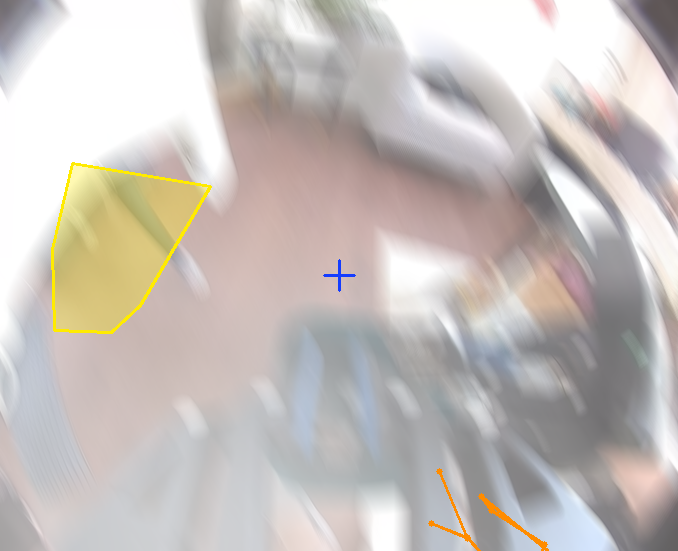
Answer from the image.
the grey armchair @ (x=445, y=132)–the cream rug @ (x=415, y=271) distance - 616 mm.
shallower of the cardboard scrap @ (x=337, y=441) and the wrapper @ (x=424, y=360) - The wrapper.
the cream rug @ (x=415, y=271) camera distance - 786 mm.
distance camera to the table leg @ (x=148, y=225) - 381 mm.
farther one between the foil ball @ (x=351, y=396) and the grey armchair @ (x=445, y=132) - The grey armchair.
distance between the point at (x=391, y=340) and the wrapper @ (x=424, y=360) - 32 mm.
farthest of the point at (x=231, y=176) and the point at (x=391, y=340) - The point at (x=231, y=176).
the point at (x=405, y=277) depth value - 763 mm.
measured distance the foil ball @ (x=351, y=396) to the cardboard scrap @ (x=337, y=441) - 103 mm.
